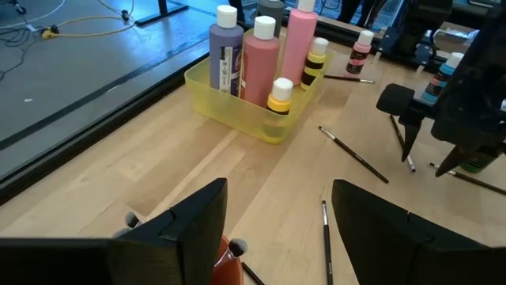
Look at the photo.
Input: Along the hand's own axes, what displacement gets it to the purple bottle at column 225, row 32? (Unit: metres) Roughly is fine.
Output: Left by 0.05 m, up by 0.08 m and forward by 0.29 m
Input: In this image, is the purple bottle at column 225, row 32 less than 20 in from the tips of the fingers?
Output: Yes
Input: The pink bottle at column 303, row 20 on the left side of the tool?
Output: No
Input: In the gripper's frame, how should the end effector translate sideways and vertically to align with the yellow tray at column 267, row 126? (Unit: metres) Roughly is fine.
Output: Right by 0.01 m and down by 0.05 m
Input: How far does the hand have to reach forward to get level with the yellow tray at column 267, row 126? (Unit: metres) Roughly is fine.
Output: 0.27 m
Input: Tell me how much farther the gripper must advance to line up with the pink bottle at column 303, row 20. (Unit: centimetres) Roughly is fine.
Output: 39 cm
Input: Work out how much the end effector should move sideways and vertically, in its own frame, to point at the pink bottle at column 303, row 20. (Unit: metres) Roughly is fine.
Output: Right by 0.07 m and up by 0.11 m
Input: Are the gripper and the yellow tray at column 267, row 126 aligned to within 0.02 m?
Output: No
